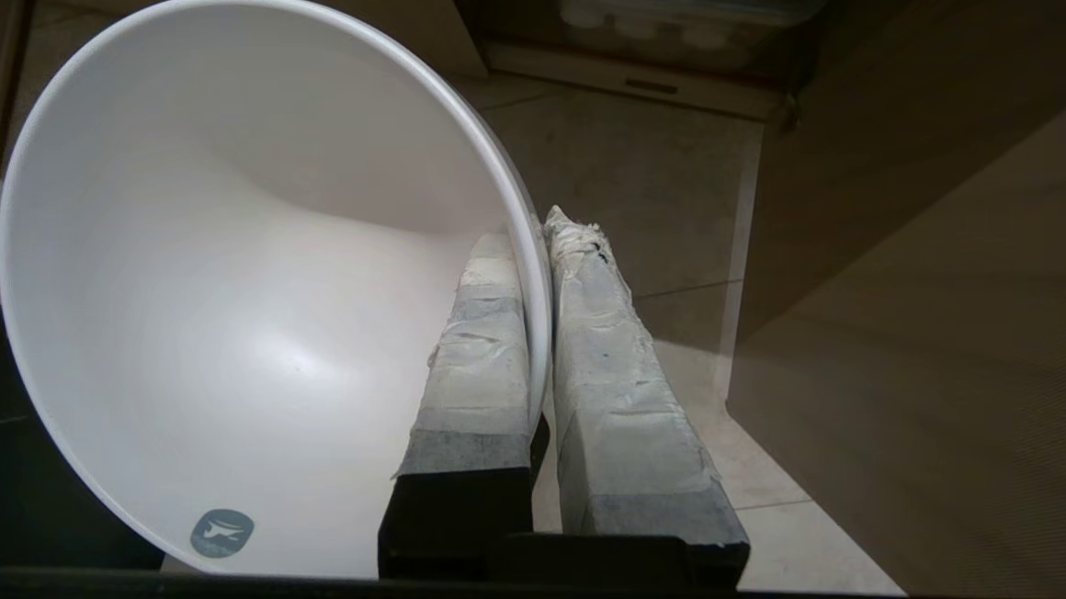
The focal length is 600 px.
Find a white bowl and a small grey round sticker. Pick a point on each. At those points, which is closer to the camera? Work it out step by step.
White bowl: at (261, 179), depth ≈ 15.5 cm
Small grey round sticker: at (224, 526), depth ≈ 13.5 cm
Comparison: 13.5 < 15.5
Closer: small grey round sticker
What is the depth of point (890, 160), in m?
0.457
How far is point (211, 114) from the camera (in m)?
0.135
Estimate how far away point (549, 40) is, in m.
0.825
